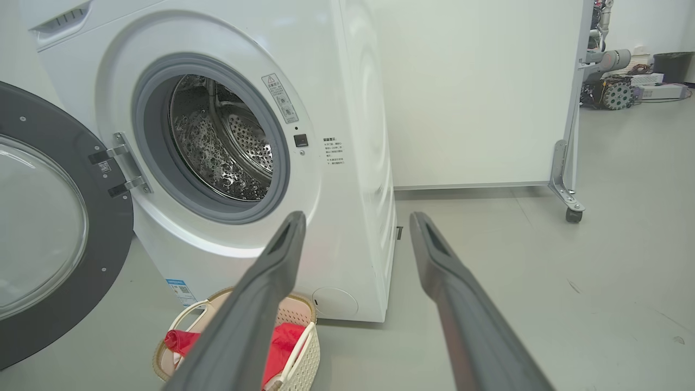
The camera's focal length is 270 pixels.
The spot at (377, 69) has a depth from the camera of 25.6 in.
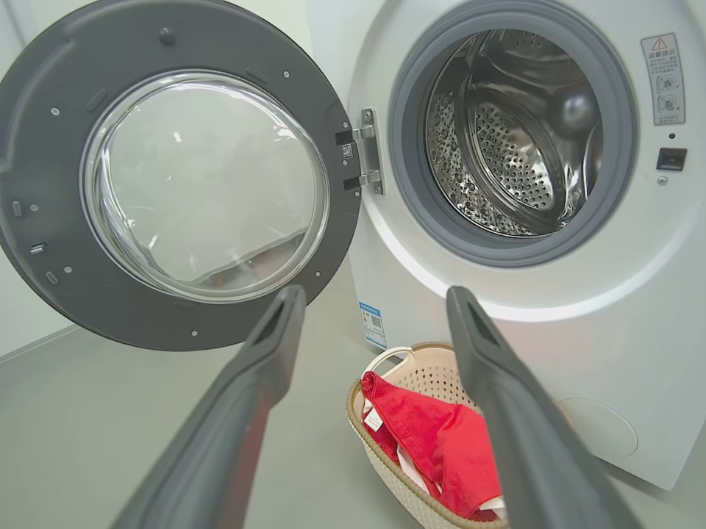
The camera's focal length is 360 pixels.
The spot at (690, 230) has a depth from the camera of 12.5 in.
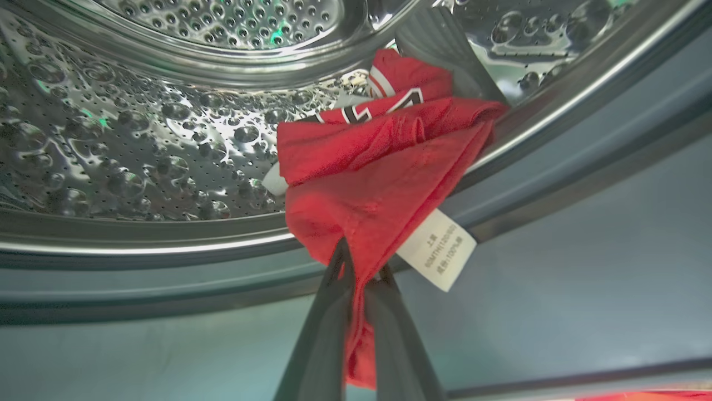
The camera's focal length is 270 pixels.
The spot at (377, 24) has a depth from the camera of 11.2 in.
